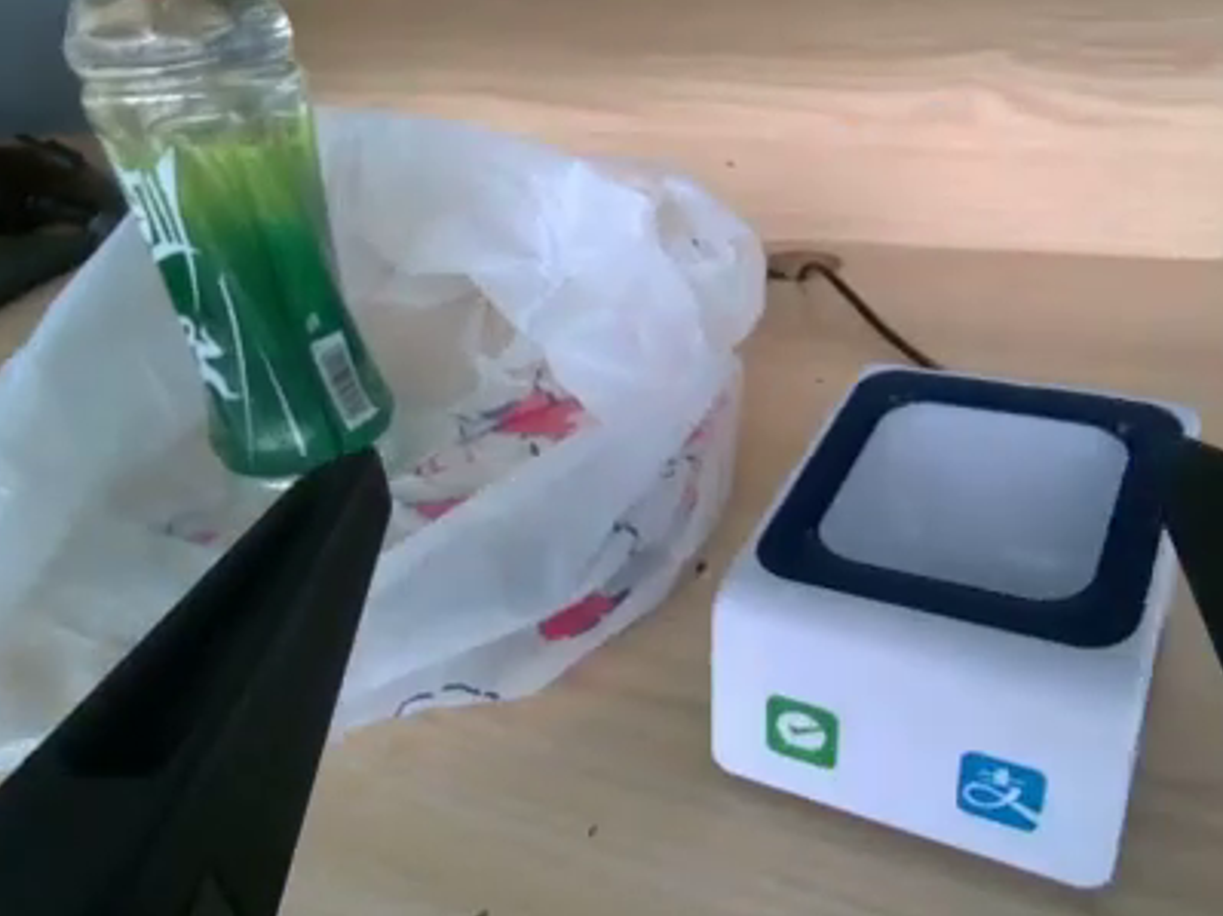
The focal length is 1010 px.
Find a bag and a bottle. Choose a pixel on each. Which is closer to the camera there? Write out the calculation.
Bag: at (550, 274), depth ≈ 47.0 cm
Bottle: at (176, 38), depth ≈ 30.9 cm
Comparison: 30.9 < 47.0
Closer: bottle
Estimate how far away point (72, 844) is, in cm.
6.8
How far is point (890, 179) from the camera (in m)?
0.565
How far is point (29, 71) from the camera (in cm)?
54.5
